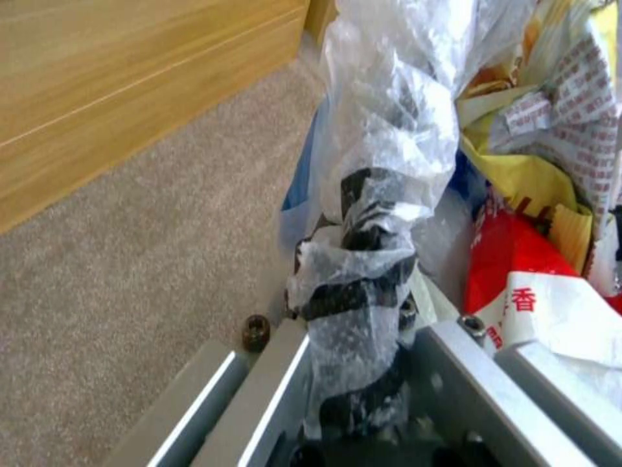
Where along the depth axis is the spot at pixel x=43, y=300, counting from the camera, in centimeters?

Looks like 33.7 centimeters.

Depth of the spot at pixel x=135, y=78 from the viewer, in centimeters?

38.7 centimeters or so.

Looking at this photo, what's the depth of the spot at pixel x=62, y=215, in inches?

Depth: 15.0 inches.

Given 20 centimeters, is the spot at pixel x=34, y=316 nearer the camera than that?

No.

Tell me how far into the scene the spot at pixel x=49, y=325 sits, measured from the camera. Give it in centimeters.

Somewhere near 33.0 centimeters.

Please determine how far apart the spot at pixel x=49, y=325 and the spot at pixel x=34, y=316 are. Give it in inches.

0.7 inches or so.

